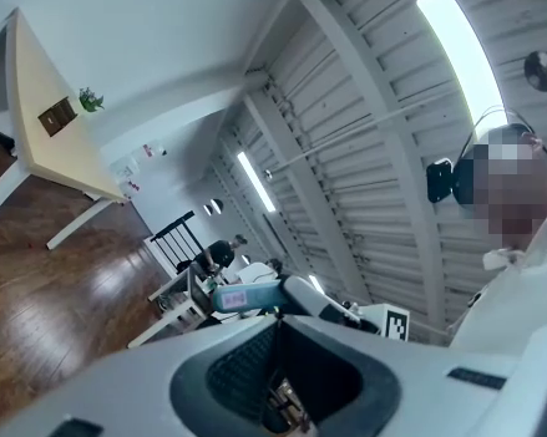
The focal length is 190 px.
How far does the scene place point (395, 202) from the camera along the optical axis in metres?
1.963

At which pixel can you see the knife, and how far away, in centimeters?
(239, 298), 18.4 centimeters

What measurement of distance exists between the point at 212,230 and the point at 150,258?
1829 millimetres

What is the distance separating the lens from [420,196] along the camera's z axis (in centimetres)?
140.6

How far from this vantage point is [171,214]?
4.381m

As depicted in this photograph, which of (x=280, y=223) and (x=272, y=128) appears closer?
(x=272, y=128)

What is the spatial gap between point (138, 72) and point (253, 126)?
2292 millimetres

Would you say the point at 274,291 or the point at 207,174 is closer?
the point at 274,291

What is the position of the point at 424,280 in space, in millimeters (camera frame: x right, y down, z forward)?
(1761, 727, 1767)

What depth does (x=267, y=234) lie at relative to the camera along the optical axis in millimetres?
4545

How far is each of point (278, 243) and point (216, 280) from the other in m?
2.804

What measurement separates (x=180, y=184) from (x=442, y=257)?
528.0 cm

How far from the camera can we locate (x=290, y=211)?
4123 mm

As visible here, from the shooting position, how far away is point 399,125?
128.5 cm

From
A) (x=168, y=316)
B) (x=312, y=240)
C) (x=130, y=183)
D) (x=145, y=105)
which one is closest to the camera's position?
(x=168, y=316)

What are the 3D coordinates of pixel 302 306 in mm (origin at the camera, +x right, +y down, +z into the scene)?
(30, 94, 186)

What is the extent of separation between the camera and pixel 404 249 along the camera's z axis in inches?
86.29

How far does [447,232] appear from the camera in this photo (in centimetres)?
153.8
